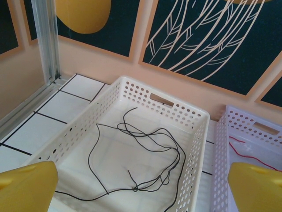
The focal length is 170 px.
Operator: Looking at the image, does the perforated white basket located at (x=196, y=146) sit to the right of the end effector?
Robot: yep
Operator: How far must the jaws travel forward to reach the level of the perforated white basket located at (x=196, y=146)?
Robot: approximately 24.1 cm
